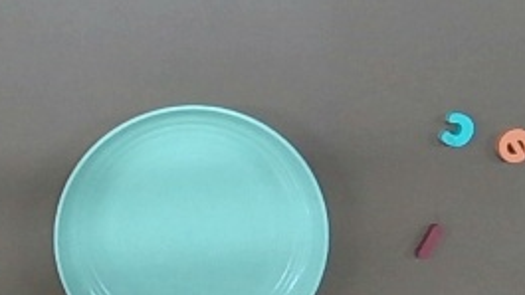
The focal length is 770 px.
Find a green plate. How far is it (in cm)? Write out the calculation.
Location: (193, 214)
Opposite edges: (54, 236), (327, 236)
Size in pixels = 327 - 54 = 273 px
Real size ≈ 19.6 cm
Depth = focal length · real size / size in pixels = 770 · 19.6 / 273 = 55.3 cm
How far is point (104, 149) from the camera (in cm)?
54.4
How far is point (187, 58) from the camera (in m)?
0.55
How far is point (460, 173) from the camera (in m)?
0.57
